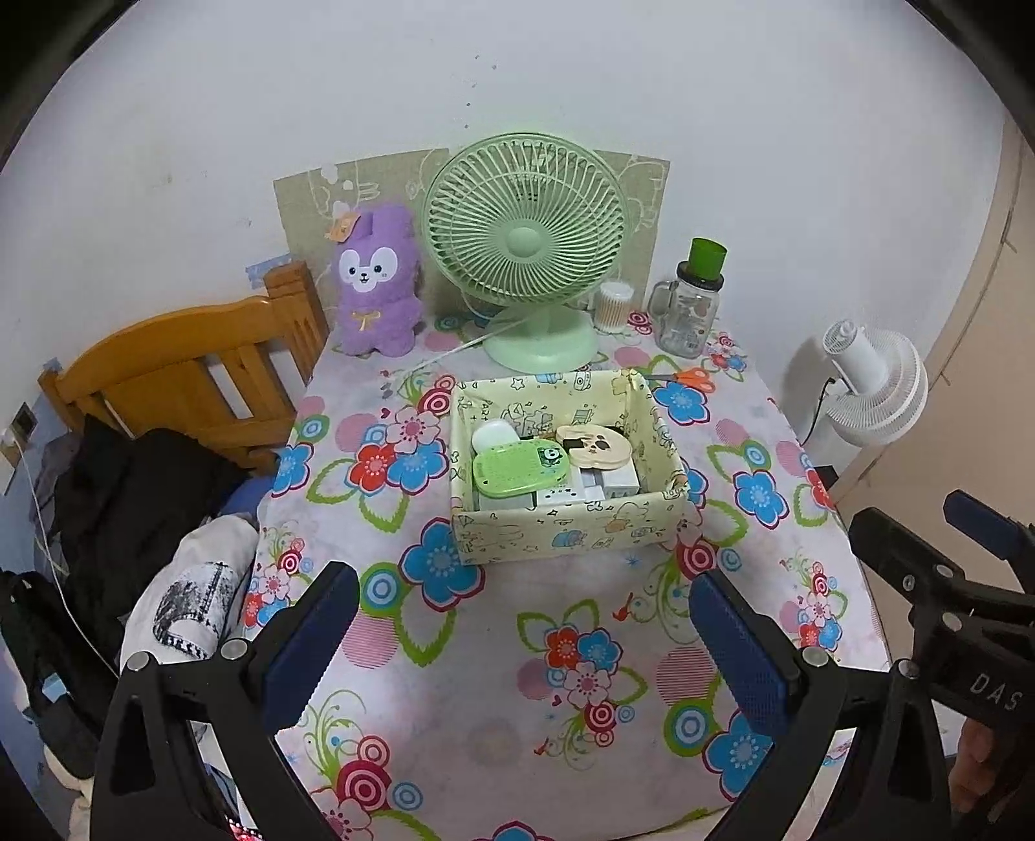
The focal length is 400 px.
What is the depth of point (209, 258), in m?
0.462
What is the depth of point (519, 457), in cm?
38.6
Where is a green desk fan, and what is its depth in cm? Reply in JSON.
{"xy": [526, 217], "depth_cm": 33.4}
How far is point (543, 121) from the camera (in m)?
0.408
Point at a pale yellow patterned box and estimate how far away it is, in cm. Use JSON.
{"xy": [541, 404], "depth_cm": 41.3}
